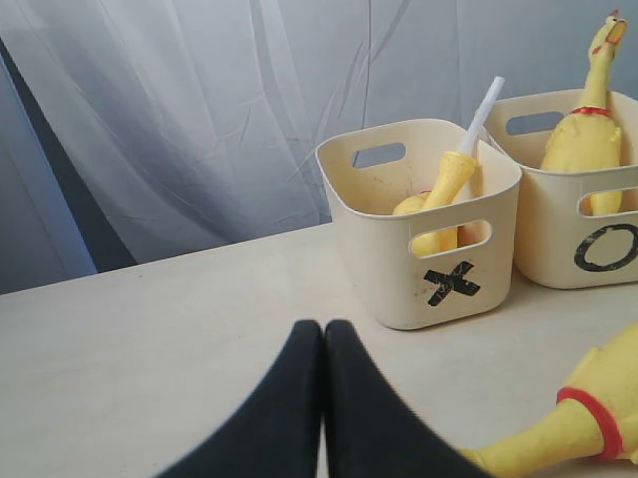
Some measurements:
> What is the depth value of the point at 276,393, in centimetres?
Around 8.5 centimetres.
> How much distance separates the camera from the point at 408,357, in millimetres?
Around 515 millimetres.
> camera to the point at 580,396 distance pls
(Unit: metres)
Around 0.377 metres.
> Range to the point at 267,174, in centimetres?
Around 91.0 centimetres.
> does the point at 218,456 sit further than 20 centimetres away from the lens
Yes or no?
No.
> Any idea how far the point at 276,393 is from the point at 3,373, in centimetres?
Around 63.3 centimetres.
